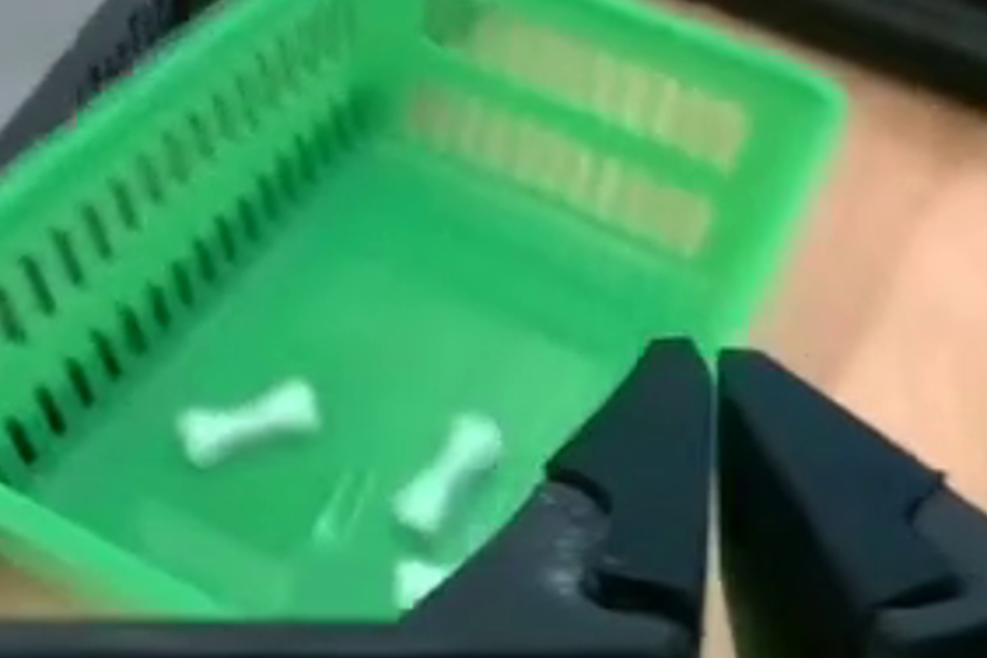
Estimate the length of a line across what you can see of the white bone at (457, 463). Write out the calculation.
Real size: about 2.6 cm
Edge pixels: (405, 527), (492, 422)
Size in pixels = sqrt((492 - 405)^2 + (527 - 422)^2) = 136 px
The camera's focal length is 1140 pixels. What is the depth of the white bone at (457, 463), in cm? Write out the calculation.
Depth = focal length * real size / size in pixels = 1140 * 2.6 / 136 = 21.8 cm
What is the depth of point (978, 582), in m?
0.06
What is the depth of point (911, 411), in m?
0.24
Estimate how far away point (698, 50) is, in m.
0.23
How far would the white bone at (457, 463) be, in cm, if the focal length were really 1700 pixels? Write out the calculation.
Depth = focal length * real size / size in pixels = 1700 * 2.6 / 136 = 32.5 cm
